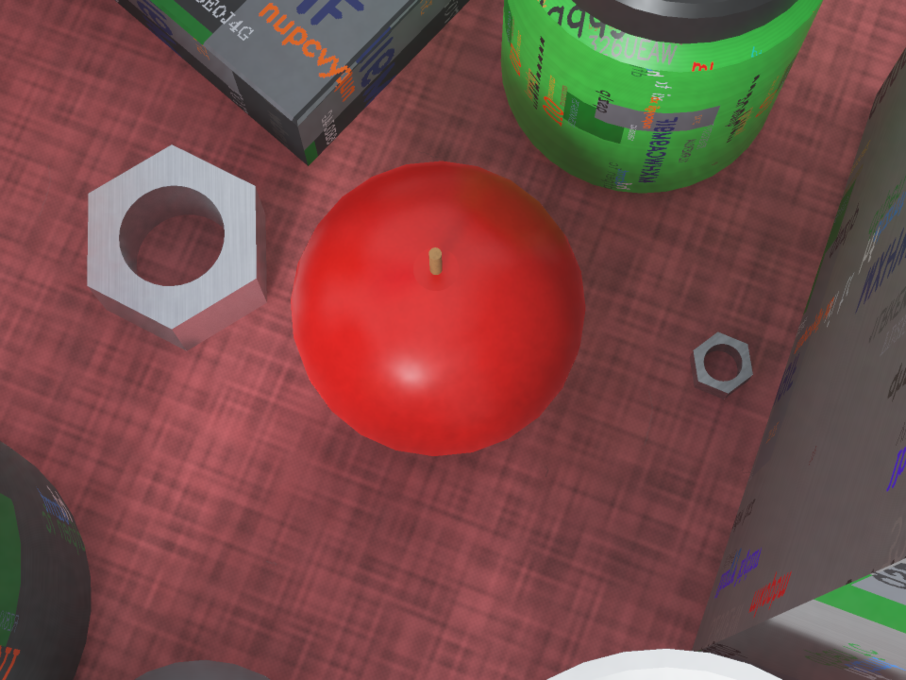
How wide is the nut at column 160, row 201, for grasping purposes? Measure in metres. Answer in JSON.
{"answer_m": 0.043}
